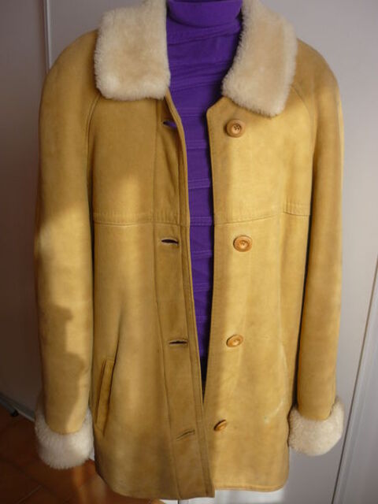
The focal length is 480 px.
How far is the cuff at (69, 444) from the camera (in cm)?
100.9
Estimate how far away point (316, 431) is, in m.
0.99
